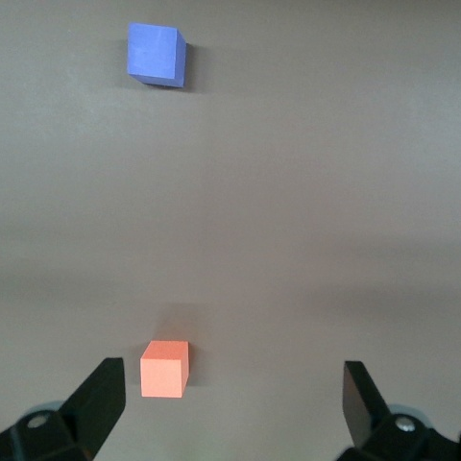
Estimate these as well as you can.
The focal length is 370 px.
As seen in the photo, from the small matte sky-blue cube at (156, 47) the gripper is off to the right.
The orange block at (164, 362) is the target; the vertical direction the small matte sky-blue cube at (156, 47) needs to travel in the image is down.
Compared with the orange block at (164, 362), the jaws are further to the right in the image.
